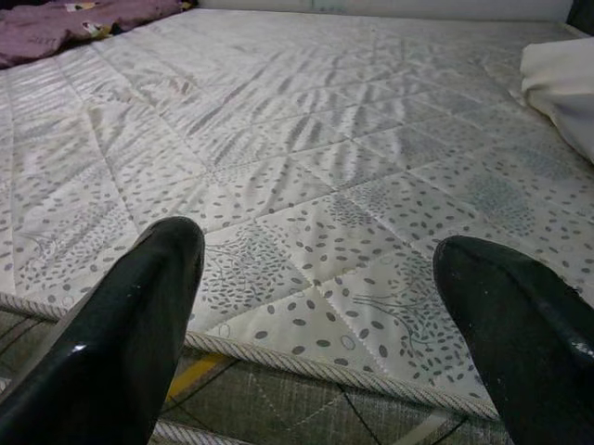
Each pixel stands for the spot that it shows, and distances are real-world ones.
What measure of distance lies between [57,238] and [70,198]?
67 mm

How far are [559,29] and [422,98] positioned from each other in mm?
788

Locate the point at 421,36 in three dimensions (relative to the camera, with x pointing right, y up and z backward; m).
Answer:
(0.337, 0.504, -1.025)

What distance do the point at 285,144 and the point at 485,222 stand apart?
10.02 inches

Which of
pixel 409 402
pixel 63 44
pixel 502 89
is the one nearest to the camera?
pixel 409 402

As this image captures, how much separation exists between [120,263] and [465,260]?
75 mm

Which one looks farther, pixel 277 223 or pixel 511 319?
pixel 277 223

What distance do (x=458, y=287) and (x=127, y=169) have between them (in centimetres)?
42.4

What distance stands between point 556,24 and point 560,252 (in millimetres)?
1147

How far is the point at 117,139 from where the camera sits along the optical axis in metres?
0.498

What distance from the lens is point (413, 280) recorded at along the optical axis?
29.6 centimetres

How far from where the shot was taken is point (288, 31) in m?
1.063

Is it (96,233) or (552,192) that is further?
(552,192)

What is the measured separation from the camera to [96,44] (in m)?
0.939

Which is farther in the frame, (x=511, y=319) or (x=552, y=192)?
(x=552, y=192)

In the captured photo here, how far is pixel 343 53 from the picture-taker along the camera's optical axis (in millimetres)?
868

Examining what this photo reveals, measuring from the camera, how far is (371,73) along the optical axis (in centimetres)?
74.5

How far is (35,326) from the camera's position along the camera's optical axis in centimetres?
26.9

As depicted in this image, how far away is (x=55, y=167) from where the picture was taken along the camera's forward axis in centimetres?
43.9

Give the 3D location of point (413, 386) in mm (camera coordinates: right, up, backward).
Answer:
(70, -101, -228)

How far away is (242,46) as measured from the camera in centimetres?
90.9

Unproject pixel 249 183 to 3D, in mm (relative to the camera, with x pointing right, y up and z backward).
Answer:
(-54, 41, -410)

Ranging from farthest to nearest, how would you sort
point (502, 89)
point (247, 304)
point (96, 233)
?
point (502, 89) → point (96, 233) → point (247, 304)
